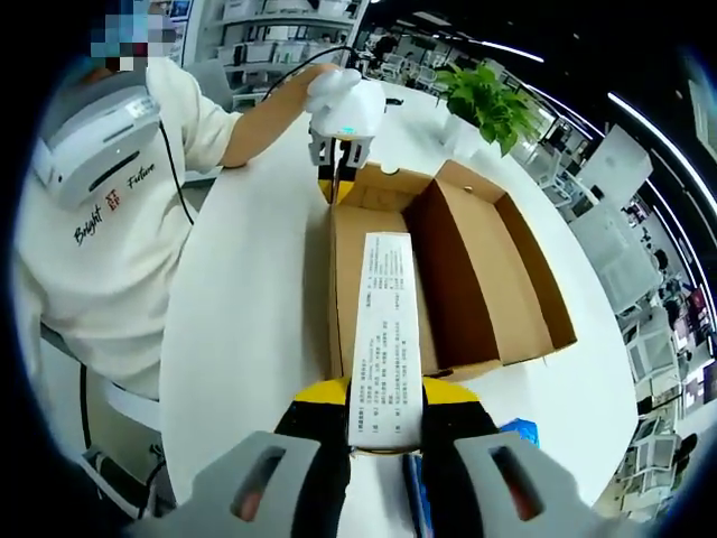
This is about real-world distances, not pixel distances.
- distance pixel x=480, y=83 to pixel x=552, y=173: 235.7 centimetres
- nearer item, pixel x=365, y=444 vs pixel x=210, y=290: Pixel x=365, y=444
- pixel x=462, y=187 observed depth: 36.8 centimetres
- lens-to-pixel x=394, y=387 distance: 8.8 centimetres
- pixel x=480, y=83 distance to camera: 47.6 centimetres
